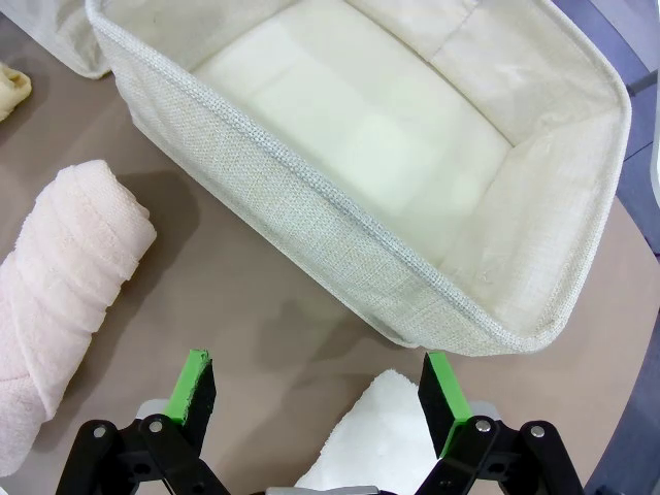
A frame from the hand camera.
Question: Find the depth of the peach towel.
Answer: The camera is 16.2 centimeters from the peach towel.

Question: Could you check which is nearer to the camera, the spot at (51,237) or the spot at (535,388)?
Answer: The spot at (51,237), I think.

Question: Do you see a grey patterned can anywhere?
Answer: no

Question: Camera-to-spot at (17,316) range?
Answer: Roughly 14.9 centimeters.

